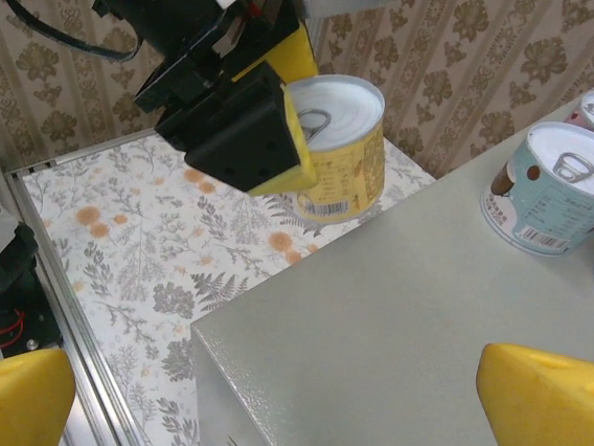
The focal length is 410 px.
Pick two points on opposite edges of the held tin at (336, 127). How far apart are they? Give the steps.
Actual size ≈ 9.4 cm
Endpoints: (336, 75), (336, 223)
Size in pixels = 223 − 75 = 148 px
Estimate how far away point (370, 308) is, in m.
0.245
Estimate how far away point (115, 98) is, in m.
0.832
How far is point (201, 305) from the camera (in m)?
0.612
